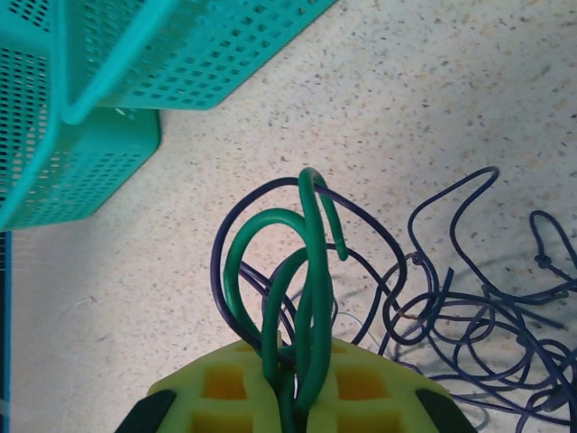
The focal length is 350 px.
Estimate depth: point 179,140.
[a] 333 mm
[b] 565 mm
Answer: [a] 333 mm
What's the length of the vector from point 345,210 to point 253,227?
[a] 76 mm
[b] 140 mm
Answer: [b] 140 mm
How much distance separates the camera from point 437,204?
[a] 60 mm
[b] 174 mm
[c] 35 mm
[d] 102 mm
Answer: [b] 174 mm
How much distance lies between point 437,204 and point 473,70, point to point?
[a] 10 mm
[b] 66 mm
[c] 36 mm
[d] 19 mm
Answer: [b] 66 mm
